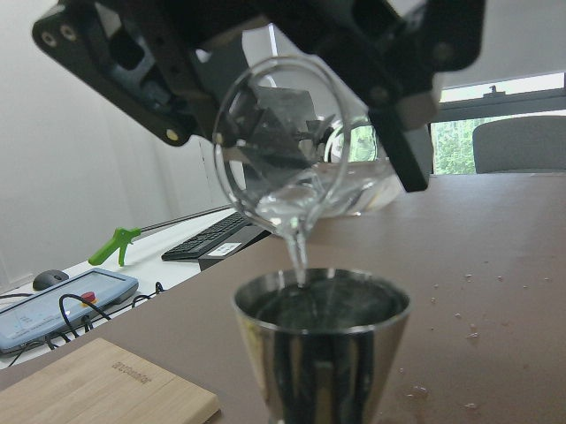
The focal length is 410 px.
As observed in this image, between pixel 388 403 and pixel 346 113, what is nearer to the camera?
pixel 346 113

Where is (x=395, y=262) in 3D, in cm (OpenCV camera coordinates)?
(18.4, 8.0, 67.6)

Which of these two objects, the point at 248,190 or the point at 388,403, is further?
the point at 388,403

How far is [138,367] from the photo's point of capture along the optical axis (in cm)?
46.8

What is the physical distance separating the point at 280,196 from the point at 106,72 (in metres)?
0.073

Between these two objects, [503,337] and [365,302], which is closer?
[365,302]

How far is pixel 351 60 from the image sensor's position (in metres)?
0.118

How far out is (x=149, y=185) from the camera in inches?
99.50

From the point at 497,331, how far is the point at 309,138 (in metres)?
0.421

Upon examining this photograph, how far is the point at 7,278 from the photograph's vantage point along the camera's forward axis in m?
2.199

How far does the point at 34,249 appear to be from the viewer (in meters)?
2.306

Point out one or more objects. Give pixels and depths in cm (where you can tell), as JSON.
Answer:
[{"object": "steel cone-shaped cup", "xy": [322, 353], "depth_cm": 9.6}, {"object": "clear glass beaker", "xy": [284, 169]}]

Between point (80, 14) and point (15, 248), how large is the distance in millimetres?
2521

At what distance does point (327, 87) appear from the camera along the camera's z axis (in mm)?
128

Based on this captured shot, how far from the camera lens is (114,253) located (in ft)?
4.222

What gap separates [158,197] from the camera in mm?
2574

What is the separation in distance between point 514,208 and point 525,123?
1.250 meters

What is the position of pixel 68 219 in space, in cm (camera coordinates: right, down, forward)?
(-127.9, 3.1, 244.7)
